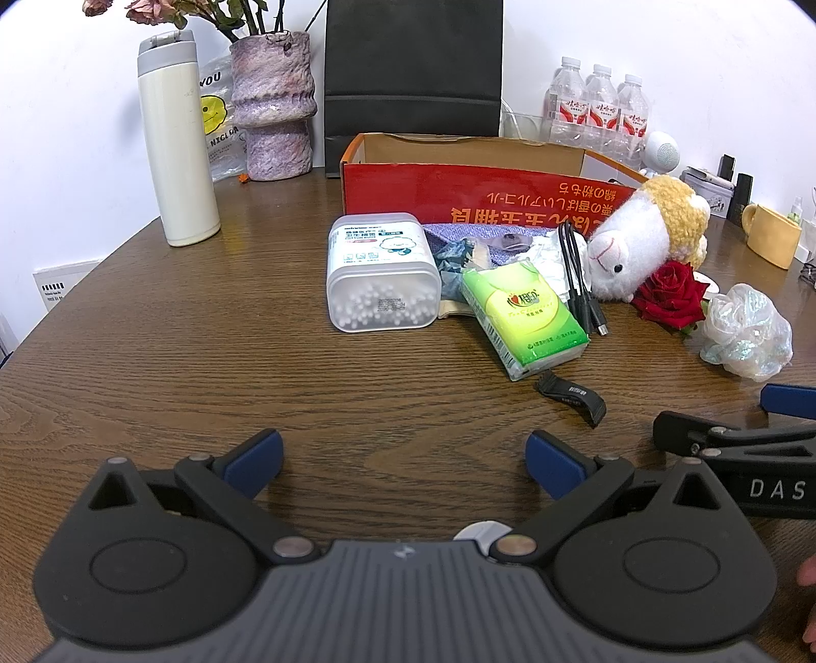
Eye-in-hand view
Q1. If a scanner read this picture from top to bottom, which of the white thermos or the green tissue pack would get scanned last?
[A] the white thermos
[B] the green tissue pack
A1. B

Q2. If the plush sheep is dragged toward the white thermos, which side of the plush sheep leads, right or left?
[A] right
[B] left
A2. B

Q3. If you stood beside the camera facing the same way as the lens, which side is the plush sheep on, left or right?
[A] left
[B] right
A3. B

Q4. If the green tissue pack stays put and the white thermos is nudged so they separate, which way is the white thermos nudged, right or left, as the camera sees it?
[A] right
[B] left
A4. B

